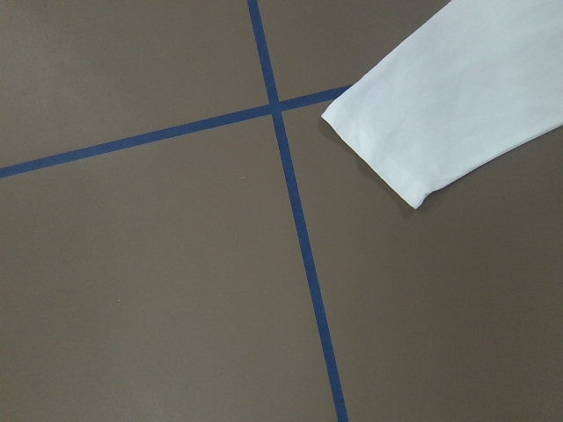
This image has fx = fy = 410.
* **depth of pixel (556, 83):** 378 millimeters
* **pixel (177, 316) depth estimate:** 404 millimeters
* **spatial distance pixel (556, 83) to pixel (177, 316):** 423 millimeters
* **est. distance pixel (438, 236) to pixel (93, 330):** 351 millimeters
